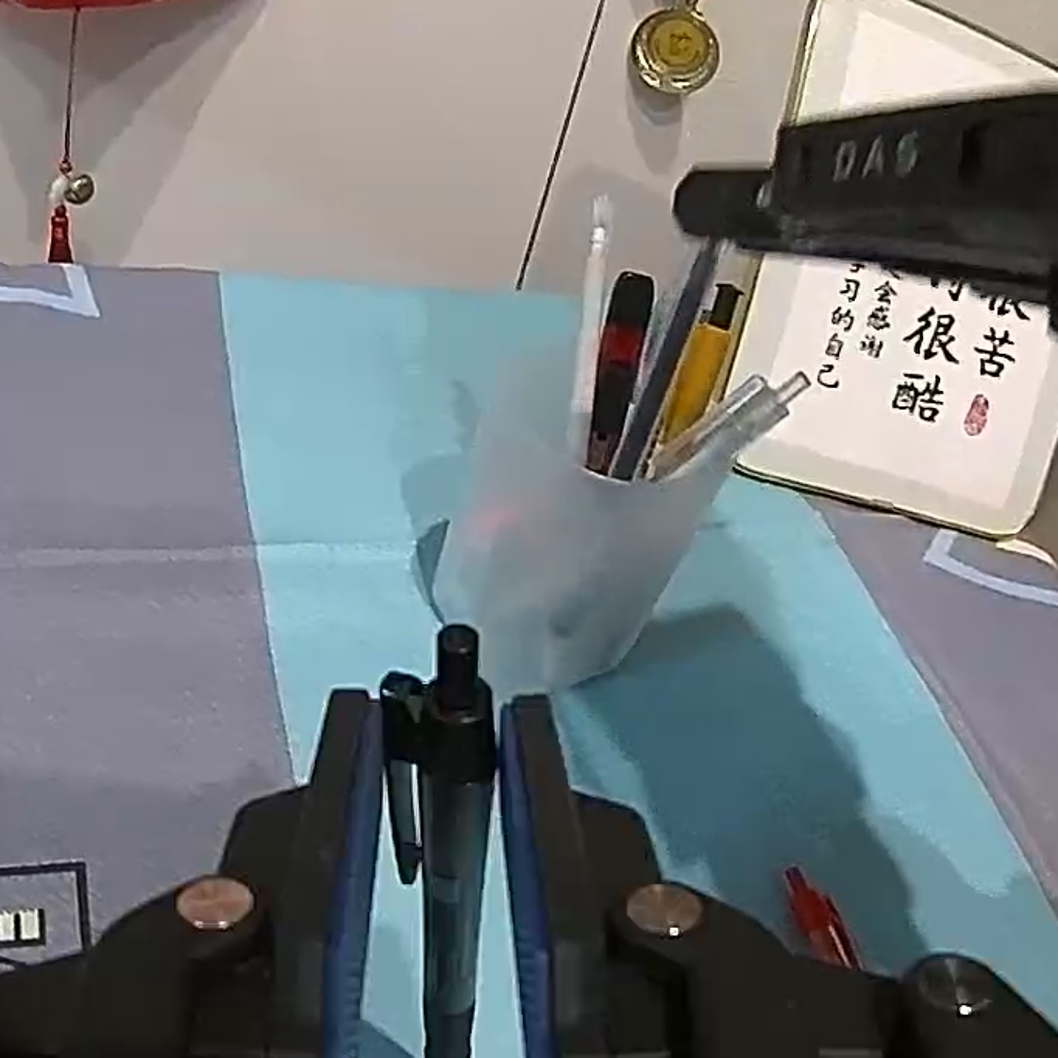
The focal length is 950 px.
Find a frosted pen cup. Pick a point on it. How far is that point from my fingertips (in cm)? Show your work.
Where the fingertips would meet: pixel (451, 729), depth ≈ 13.1 cm
Frosted pen cup: pixel (554, 565), depth ≈ 26.9 cm
Ahead = object depth - fingertip depth = 26.9 - 13.1 = 13.8 cm
Right of the fingertips ≈ 2.9 cm
Down from the fingertips ≈ -1.1 cm
Distance = √(ahead² + right² + down²) = √(13.8² + 2.9² + (-1.1)²) = 14.1 cm
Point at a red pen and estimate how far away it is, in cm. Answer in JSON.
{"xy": [813, 908], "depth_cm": 25.7}
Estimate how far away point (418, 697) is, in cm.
12.6
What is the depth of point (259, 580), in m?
0.316
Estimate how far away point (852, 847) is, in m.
0.281
